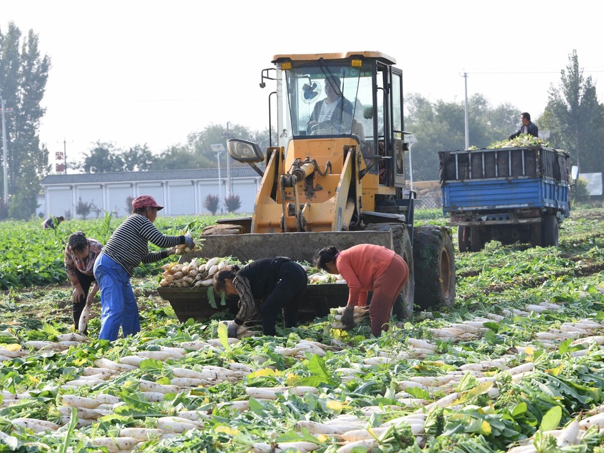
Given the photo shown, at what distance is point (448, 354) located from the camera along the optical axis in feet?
46.4

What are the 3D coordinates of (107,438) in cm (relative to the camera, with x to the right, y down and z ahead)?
(-114, 124, 1002)

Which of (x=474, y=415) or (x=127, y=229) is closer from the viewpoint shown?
(x=474, y=415)

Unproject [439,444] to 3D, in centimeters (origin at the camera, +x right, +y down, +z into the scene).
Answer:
(72, 114, 899)

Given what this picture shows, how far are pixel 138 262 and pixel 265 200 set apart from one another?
10.4ft

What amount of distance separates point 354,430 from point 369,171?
1285cm

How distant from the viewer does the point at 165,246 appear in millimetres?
17960

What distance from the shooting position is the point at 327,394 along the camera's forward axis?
37.5ft

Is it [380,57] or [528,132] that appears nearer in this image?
[380,57]

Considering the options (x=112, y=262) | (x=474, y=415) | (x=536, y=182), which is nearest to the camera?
(x=474, y=415)

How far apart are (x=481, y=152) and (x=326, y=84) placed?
16.6m

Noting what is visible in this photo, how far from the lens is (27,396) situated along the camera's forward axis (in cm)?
1213

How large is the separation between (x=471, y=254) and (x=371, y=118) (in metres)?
16.4

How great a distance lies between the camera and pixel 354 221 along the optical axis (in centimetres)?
2128

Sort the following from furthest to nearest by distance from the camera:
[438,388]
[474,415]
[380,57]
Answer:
[380,57]
[438,388]
[474,415]

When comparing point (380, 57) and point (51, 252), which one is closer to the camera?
point (380, 57)

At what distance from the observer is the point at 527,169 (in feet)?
124

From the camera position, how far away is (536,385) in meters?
10.9

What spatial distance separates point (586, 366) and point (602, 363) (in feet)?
1.03

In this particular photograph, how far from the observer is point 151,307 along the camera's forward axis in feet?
79.5

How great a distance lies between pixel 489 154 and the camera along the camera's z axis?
125 feet

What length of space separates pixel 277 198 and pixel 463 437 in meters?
12.8

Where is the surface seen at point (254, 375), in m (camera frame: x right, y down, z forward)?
(-0.35, 1.10, 12.72)
